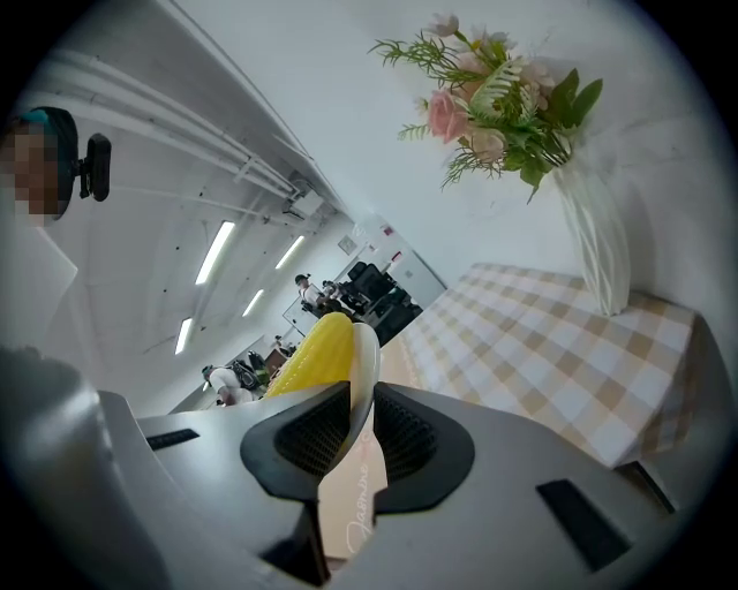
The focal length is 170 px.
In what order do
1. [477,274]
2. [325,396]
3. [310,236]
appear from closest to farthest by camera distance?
[325,396], [477,274], [310,236]

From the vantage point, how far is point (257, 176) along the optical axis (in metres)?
1.783

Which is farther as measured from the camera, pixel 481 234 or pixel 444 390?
pixel 481 234

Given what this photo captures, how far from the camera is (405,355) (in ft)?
1.618

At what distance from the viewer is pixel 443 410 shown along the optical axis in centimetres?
6.7

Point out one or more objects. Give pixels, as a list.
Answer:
- corn [313,352]
- vase [594,236]

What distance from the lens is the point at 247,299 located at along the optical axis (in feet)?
14.919

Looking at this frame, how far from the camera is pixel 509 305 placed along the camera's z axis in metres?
0.300

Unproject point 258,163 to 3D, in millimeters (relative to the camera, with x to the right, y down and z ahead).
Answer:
(-1246, -1538, 1542)

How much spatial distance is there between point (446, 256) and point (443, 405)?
0.880m

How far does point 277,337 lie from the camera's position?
463.8 cm

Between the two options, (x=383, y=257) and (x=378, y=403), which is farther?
(x=383, y=257)

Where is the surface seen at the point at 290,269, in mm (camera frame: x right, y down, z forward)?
(-2123, -710, 4616)

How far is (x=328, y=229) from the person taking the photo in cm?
454.2

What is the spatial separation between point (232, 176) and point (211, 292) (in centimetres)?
264.9

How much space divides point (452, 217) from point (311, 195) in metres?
3.495

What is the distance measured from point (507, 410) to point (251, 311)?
5.730 m

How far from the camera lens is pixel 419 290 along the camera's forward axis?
1.536 m
